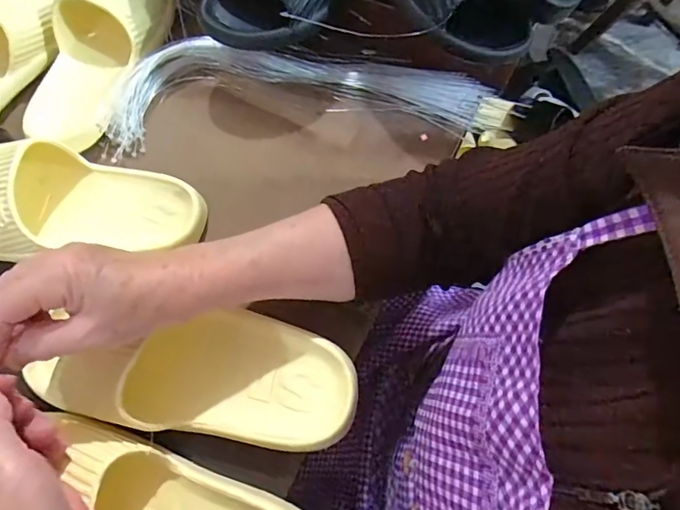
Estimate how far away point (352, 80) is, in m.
0.46
